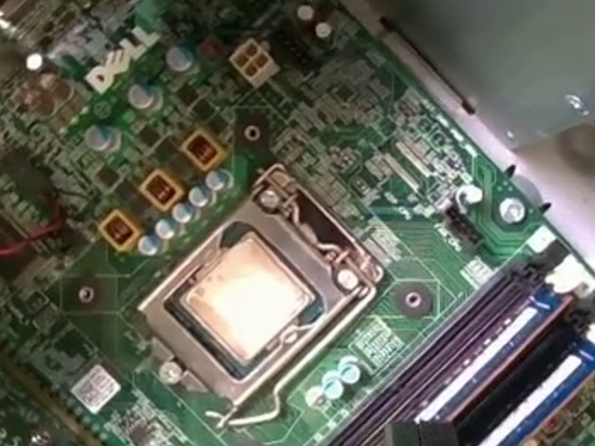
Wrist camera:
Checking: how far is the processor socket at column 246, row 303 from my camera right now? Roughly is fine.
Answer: About 0.22 m.
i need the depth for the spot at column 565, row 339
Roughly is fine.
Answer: About 0.20 m.
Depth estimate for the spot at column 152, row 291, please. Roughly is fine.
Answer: That's 0.22 m.
